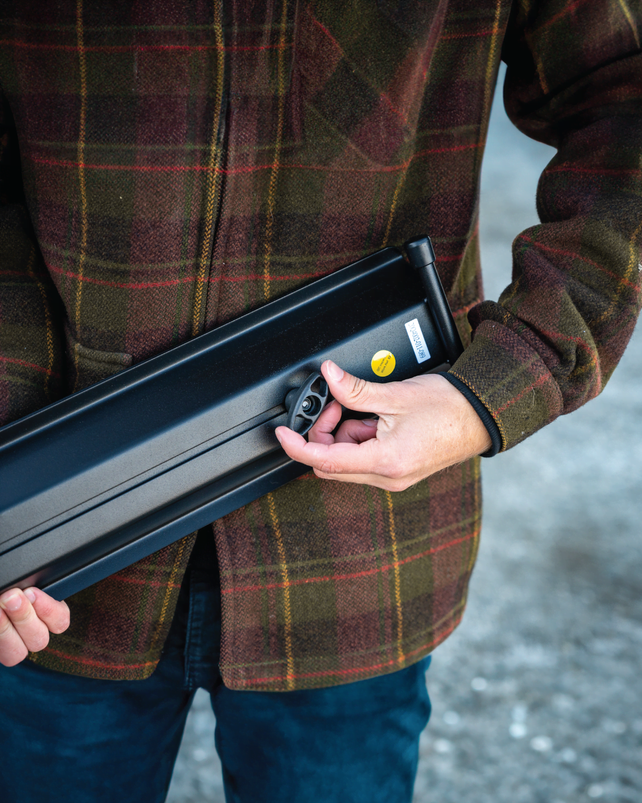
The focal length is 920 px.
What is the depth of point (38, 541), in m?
0.76
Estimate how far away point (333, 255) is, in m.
0.84
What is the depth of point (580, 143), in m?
0.84
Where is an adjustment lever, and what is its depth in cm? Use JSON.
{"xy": [306, 404], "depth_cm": 79.1}
